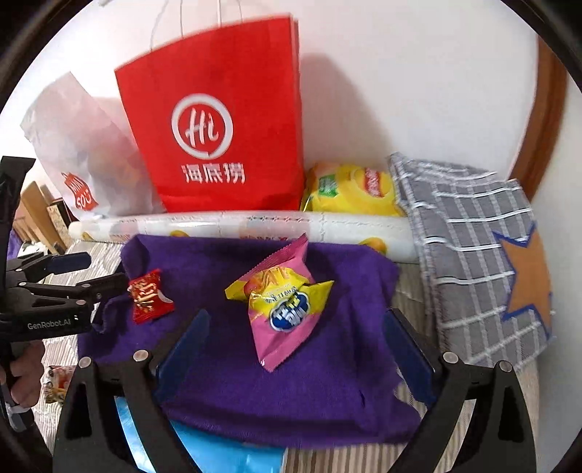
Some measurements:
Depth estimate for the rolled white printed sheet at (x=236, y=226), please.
approx. 26.1 cm
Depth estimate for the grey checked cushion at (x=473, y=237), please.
approx. 23.0 cm
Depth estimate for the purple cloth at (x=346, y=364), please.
approx. 18.8 cm
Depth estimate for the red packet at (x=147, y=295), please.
approx. 21.9 cm
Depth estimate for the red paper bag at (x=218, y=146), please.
approx. 23.5 cm
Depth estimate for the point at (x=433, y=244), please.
approx. 19.5 cm
